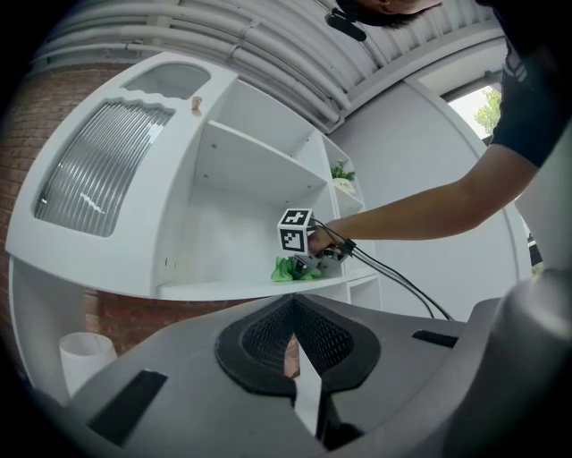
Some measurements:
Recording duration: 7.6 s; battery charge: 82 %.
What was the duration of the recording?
The duration of the recording was 7.6 seconds.
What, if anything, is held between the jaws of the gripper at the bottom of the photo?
The gripper at the bottom of the photo does not appear to be holding any object.
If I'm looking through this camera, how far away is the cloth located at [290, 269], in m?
roughly 0.361 m
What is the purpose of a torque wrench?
A torque wrench is used to tighten a fastener to a specified torque.
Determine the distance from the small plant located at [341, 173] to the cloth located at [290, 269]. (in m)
roughly 0.489 m
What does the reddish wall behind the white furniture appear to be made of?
Brick
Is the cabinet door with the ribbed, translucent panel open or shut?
Open
